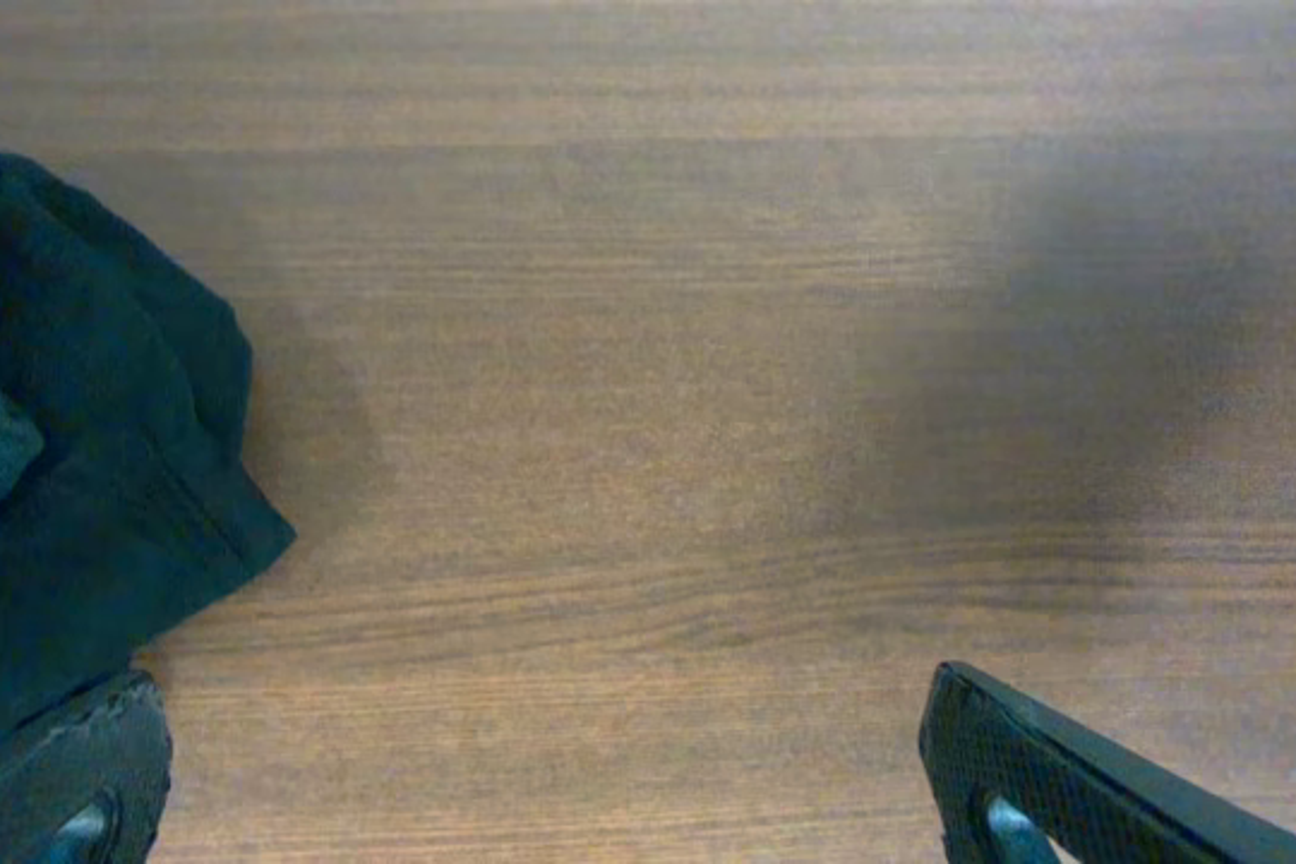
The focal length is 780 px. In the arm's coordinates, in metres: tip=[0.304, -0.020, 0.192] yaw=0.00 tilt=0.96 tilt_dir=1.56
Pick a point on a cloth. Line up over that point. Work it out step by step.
Cloth: pixel (135, 529)
Going straight down, the gripper lands at: (537, 809)
Error right in the picture: about -0.135 m
Error up in the picture: about 0.079 m
Picture right, in the arm's axes = (cos(yaw), sin(yaw)) = (cos(0.00), sin(0.00)) = (1.000, 0.000)
Picture up, in the arm's axes = (-sin(yaw), cos(yaw)) = (0.000, 1.000)
Move = error right * picture right + error up * picture up = -0.135 * (1.000, 0.000) + 0.079 * (0.000, 1.000) = (-0.135, 0.079) m
New position = tip + move = (0.304, -0.020) + (-0.135, 0.079) = (0.169, 0.059) m
Length of the move = sqrt((-0.135)^2 + 0.079^2) = 0.156 m
Lined up before moving (within 0.02 m)? 0.156 >= 0.02, so no
